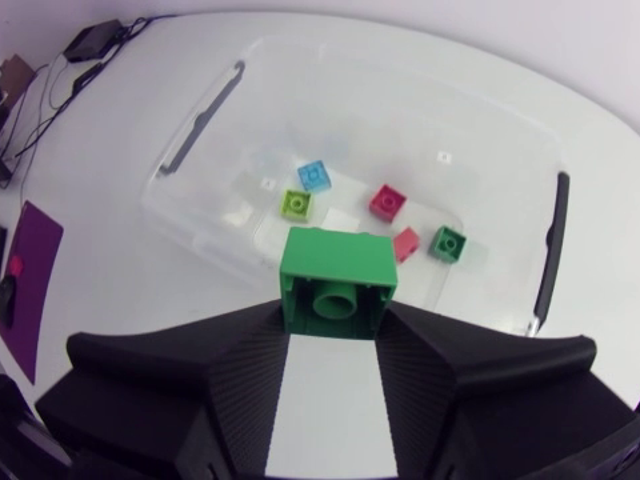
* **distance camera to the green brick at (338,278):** 0.084 m.
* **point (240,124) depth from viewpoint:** 0.267 m.
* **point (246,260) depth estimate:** 0.174 m.
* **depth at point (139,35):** 0.555 m.
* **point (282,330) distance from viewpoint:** 0.092 m.
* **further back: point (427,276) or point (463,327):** Point (427,276).
